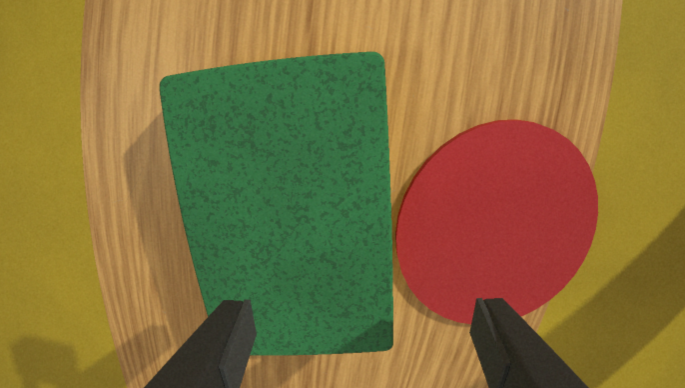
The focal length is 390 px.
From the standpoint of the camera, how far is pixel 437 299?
0.573ft

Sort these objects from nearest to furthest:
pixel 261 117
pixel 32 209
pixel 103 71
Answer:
pixel 261 117
pixel 103 71
pixel 32 209

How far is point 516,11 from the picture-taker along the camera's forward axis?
0.447 feet

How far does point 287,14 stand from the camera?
0.456 ft

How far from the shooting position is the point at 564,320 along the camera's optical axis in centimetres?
18.6

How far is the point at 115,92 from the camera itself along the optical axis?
148 mm

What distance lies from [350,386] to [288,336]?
7.7 cm

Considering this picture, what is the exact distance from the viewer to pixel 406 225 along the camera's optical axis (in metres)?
0.16

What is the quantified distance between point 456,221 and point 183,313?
0.14 meters

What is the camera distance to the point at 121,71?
14.5 cm

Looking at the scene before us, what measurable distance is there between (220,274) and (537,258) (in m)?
0.14

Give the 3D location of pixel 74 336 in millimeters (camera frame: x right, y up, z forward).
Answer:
(-172, -90, 195)

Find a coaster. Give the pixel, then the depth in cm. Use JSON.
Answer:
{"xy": [496, 219], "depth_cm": 16.1}

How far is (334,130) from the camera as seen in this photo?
0.396 feet

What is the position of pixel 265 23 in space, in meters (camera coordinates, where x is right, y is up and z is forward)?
(-0.030, 0.067, 0.140)

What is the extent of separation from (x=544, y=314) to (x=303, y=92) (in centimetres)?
16.9

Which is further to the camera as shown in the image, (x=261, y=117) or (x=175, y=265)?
(x=175, y=265)

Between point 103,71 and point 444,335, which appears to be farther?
point 444,335

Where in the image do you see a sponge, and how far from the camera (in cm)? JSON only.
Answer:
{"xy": [289, 196], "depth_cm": 12.8}
